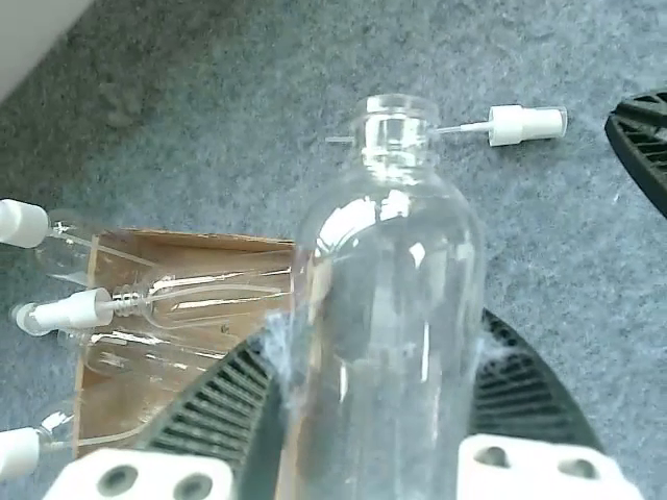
Estimate depth: the spot at pixel (281, 396). around 10.7 centimetres
Would you say the spot at pixel (341, 71) is behind the spot at pixel (409, 310), depth-wise, from the camera's view? yep
does the camera sit more than 20 centimetres from the shallow cardboard box @ (189, 247) yep
Depth estimate for the spot at pixel (570, 89), please. around 28.1 centimetres
